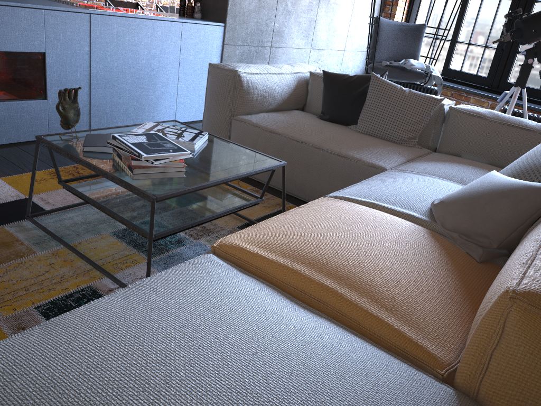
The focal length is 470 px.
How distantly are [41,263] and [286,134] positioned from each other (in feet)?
5.07

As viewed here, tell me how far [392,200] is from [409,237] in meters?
0.35

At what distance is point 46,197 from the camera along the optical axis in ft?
7.66

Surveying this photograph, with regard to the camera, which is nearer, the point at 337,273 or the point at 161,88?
the point at 337,273

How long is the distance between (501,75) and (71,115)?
485 cm

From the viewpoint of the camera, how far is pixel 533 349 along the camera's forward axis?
89cm

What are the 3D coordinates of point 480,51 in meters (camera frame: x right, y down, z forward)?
(17.44, -12.82, 38.91)

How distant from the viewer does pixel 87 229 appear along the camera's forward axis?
2.11 m

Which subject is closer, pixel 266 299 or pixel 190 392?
pixel 190 392

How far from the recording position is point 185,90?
3928 mm

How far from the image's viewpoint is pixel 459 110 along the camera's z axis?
2.88 metres

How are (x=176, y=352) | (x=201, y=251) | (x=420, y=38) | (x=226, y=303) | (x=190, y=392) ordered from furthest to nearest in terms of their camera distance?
(x=420, y=38) → (x=201, y=251) → (x=226, y=303) → (x=176, y=352) → (x=190, y=392)

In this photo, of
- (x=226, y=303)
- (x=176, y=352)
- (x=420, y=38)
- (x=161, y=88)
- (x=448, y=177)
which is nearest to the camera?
(x=176, y=352)

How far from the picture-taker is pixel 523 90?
13.3 feet

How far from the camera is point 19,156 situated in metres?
2.80

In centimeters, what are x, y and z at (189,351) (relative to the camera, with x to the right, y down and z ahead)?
(-16, 29, 94)

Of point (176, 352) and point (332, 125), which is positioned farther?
point (332, 125)

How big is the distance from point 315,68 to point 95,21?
161 centimetres

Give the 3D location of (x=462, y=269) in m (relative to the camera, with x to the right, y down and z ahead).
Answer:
(0.60, 0.20, 1.46)

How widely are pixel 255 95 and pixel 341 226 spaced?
1.70 metres

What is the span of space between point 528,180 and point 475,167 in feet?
2.41

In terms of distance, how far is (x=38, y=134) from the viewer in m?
3.06

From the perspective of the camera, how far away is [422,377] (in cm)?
103
